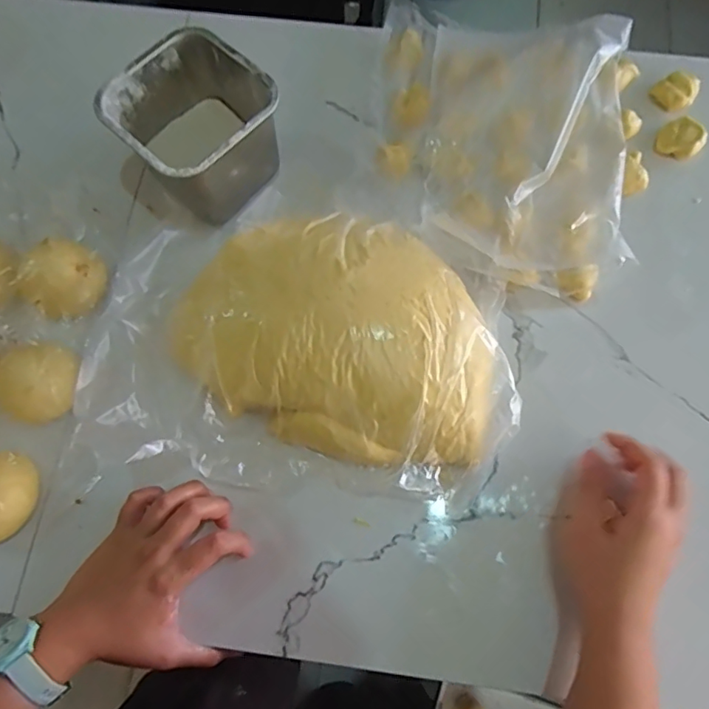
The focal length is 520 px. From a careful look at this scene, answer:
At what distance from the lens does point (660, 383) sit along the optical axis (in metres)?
0.419

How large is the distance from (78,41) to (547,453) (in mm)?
642

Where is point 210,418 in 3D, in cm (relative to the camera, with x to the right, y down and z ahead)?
(-10.8, 4.9, 39.1)

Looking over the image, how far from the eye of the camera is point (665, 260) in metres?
0.456

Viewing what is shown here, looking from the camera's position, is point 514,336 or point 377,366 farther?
point 514,336

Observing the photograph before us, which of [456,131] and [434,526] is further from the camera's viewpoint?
[456,131]

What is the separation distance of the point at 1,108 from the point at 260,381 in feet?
1.431

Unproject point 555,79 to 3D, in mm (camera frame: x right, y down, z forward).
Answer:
(184, -250, 479)

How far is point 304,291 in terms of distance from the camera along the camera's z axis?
15.28 inches

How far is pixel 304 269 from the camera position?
0.395 m

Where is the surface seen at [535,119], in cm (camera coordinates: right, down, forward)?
(16.4, -21.1, 47.2)

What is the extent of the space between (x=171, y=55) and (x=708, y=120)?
0.486 m

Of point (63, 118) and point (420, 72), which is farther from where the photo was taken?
point (63, 118)

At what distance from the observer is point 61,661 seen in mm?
331

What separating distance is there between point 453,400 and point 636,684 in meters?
0.204

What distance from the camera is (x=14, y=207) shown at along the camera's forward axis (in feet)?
1.552

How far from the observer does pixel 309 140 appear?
1.596 ft

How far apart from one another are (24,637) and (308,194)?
0.383 metres

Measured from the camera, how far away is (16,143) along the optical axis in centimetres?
58.6

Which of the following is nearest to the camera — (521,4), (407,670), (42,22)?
(407,670)

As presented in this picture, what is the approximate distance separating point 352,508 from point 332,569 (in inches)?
1.87

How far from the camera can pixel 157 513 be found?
369 millimetres

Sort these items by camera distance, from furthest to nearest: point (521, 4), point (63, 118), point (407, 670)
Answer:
1. point (521, 4)
2. point (63, 118)
3. point (407, 670)
